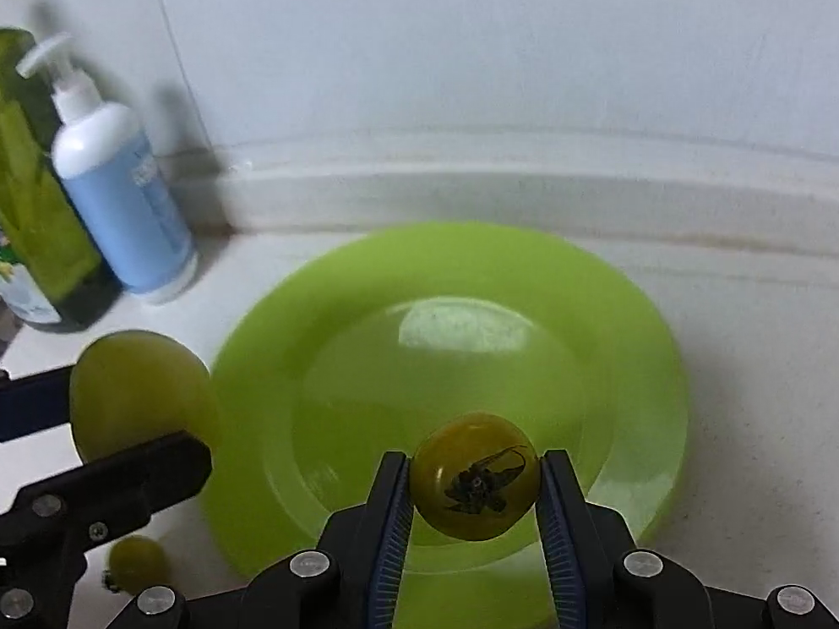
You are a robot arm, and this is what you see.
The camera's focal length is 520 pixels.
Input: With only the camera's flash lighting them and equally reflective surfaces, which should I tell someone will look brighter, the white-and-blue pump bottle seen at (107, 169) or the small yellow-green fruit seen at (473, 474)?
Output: the small yellow-green fruit
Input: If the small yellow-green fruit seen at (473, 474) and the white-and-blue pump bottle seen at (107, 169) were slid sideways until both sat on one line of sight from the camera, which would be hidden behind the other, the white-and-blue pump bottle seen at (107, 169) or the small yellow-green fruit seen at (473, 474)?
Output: the white-and-blue pump bottle
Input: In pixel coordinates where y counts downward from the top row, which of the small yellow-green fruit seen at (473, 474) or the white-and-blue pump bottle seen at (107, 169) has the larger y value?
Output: the small yellow-green fruit
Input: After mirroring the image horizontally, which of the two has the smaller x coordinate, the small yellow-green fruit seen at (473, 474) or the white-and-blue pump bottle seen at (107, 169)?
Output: the small yellow-green fruit
